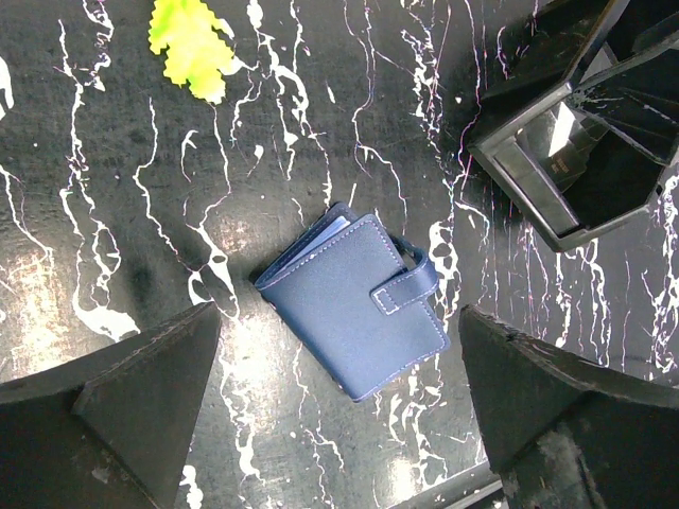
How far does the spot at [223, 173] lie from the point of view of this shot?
Estimated at 231 millimetres.
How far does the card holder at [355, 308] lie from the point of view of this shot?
Estimated at 246 millimetres.
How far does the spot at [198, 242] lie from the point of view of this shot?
Estimated at 228 millimetres.
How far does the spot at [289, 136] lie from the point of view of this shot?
Estimated at 246 millimetres.
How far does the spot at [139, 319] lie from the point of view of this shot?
Estimated at 217 millimetres.
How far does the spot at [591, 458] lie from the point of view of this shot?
Estimated at 70 millimetres.
